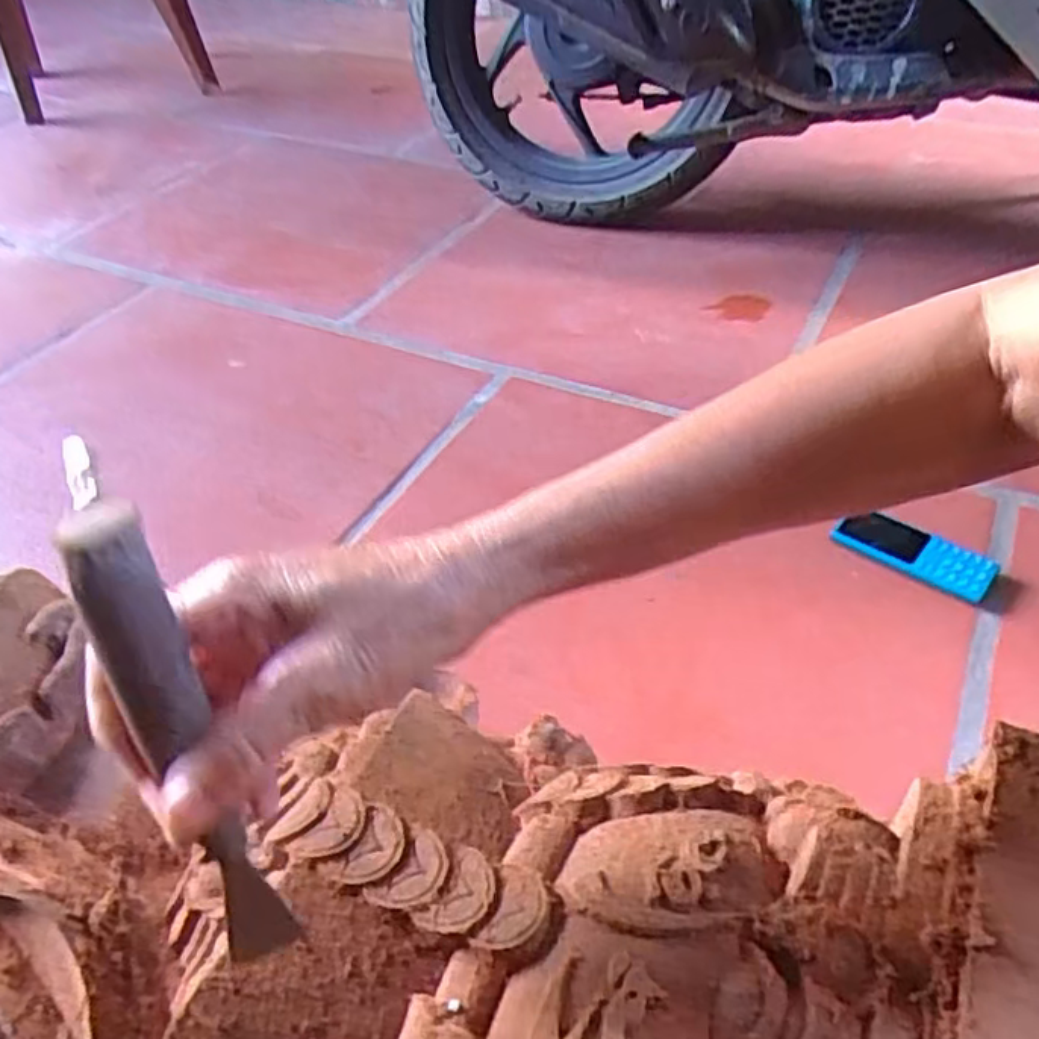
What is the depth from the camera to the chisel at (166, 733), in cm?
27.6
